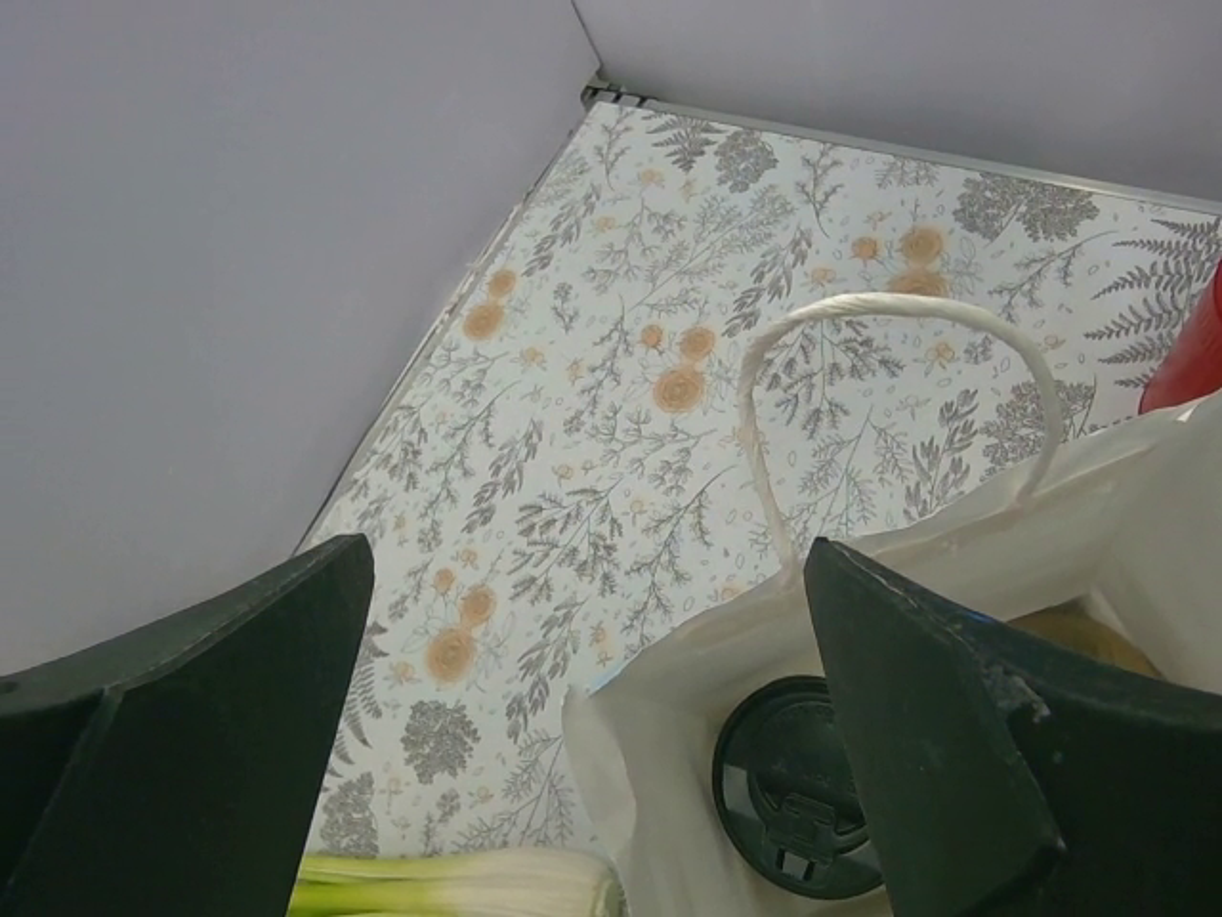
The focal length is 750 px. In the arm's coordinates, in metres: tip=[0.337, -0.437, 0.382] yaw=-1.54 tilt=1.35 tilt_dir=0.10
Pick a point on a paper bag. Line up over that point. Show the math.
Paper bag: at (1093, 520)
Going straight down, the gripper lands at: (753, 710)
Gap right in the picture ~ 0.136 m
Gap up in the picture ~ 0.051 m
Picture right, in the arm's axes = (cos(yaw), sin(yaw)) = (cos(-1.54), sin(-1.54)) = (0.031, -1.000)
Picture up, in the arm's axes = (-sin(yaw), cos(yaw)) = (1.000, 0.031)
Move = gap right * picture right + gap up * picture up = 0.136 * (0.031, -1.000) + 0.051 * (1.000, 0.031) = (0.055, -0.134) m
Target = tip + move = (0.337, -0.437) + (0.055, -0.134) = (0.392, -0.571) m
Length of the move = sqrt(0.055**2 + (-0.134)**2) = 0.145 m
Already lined up (within 0.02 m)? 0.145 >= 0.02, so no
